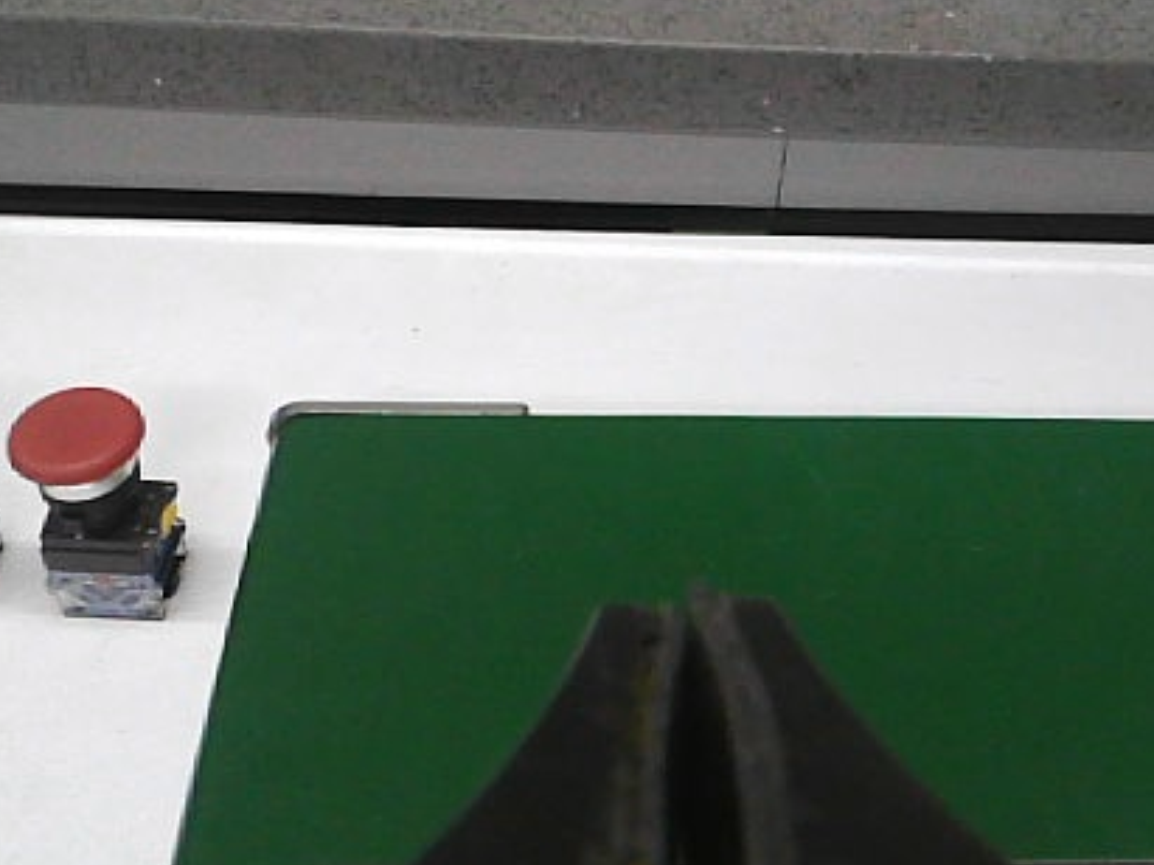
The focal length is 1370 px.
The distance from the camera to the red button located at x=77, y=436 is 41 cm.
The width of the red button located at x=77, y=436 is 4 cm.
